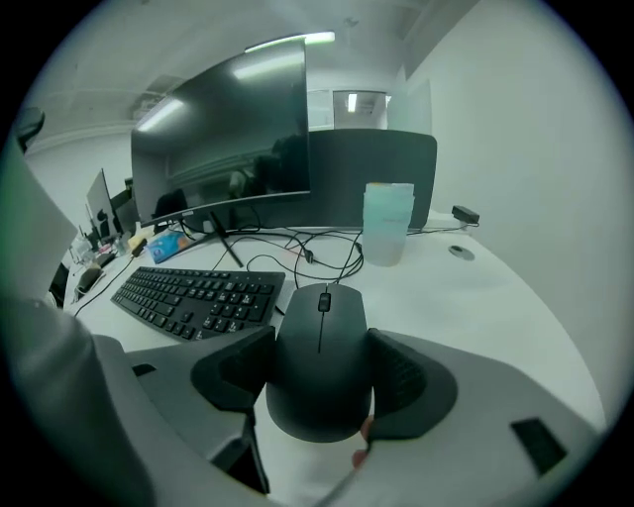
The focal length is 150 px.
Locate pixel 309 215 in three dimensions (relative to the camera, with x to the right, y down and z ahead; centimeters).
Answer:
(-2.5, -11.0, 40.9)

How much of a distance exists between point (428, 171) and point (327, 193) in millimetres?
255

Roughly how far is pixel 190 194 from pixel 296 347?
1.521 feet

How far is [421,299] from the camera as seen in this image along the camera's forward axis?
0.633 feet

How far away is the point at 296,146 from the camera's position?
0.224m

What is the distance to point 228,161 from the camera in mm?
265

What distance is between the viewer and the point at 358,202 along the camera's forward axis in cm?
35.0

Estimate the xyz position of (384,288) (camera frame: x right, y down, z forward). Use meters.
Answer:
(0.106, 0.055, 0.226)

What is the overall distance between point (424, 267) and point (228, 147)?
465mm

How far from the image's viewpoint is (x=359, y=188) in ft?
1.064

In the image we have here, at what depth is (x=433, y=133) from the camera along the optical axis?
1237 millimetres

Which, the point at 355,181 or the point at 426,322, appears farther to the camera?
the point at 355,181

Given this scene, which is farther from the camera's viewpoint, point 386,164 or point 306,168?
point 386,164

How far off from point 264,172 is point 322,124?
308.3 centimetres

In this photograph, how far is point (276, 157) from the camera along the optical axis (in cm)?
24.3

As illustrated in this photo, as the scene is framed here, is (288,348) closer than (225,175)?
Yes

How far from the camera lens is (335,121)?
2.357 m

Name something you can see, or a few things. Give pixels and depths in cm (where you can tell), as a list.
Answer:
- keyboard (197, 297)
- mouse (319, 362)
- desk (475, 297)
- monitor (223, 130): 22.6 cm
- bottle (388, 223)
